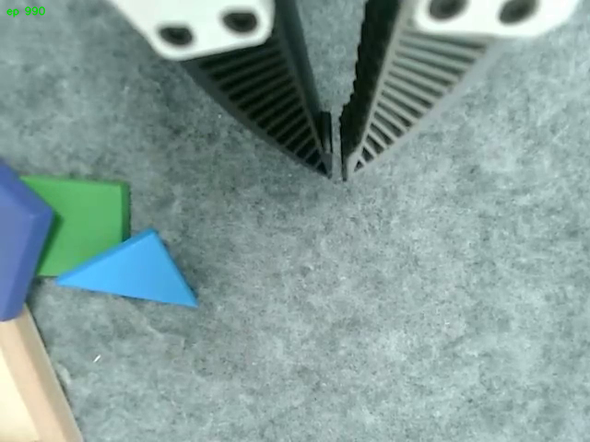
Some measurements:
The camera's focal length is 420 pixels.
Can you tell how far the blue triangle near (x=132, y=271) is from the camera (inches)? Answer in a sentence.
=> The depth at the blue triangle near (x=132, y=271) is 5.3 in.
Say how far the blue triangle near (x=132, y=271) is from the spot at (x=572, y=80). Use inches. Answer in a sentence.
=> The segment joining the blue triangle near (x=132, y=271) and the spot at (x=572, y=80) has a length of 6.1 in.
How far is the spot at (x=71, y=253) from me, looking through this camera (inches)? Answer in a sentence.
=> The spot at (x=71, y=253) is at a depth of 5.5 in.
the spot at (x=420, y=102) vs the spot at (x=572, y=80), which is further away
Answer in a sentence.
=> Between the spot at (x=420, y=102) and the spot at (x=572, y=80), the greater distance from the camera belongs to the spot at (x=572, y=80).
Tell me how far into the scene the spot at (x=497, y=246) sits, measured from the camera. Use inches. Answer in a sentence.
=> The spot at (x=497, y=246) sits 5.8 in from the camera.
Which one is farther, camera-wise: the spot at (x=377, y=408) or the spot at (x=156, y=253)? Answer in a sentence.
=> Of the spot at (x=377, y=408) and the spot at (x=156, y=253), the camera is farther from the spot at (x=377, y=408).
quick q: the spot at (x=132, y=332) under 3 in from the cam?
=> no
